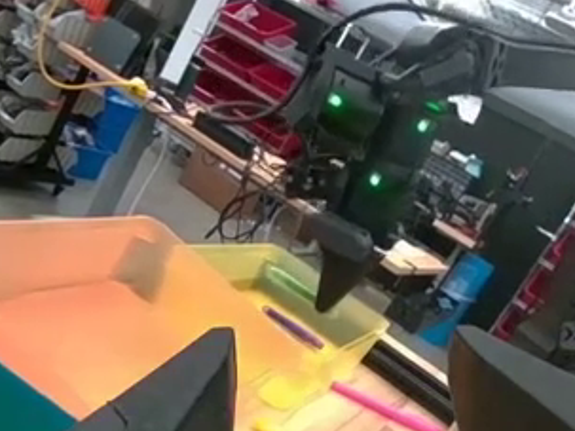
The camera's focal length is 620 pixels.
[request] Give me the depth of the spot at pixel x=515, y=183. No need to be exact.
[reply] Around 4.69 m.
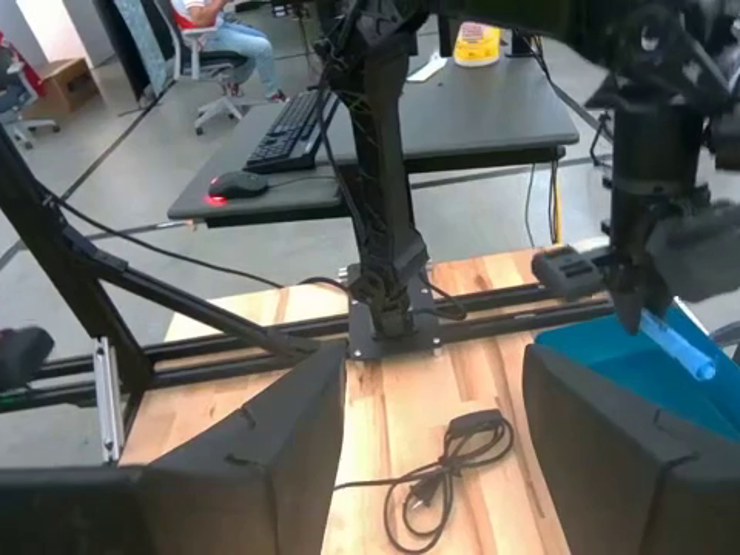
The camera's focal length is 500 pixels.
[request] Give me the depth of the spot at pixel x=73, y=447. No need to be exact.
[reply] Around 1.77 m.
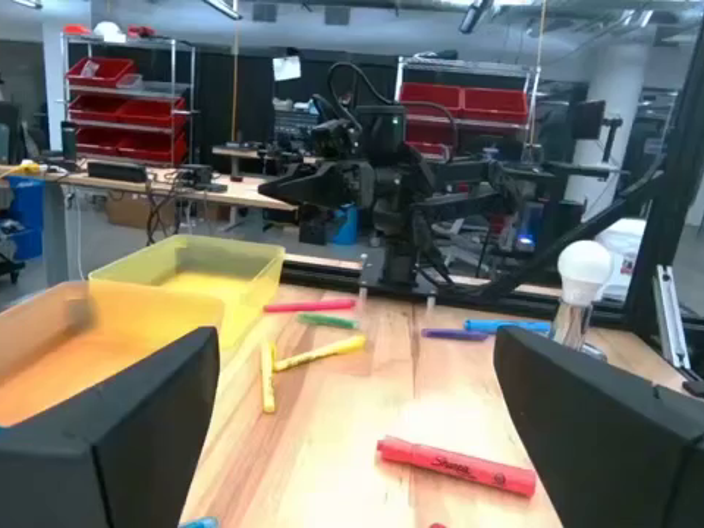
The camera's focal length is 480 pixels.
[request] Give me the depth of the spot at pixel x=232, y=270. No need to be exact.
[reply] Around 0.78 m.
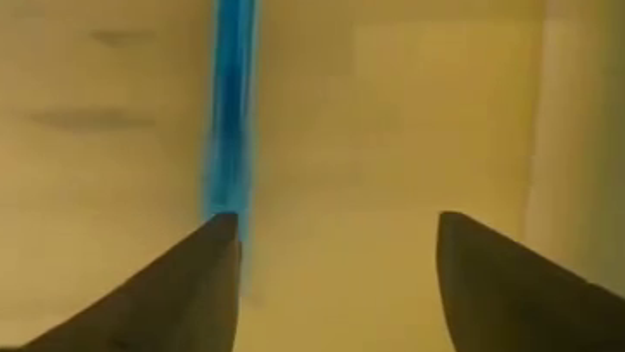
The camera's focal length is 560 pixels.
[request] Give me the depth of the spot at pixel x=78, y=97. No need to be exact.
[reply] Around 0.13 m.
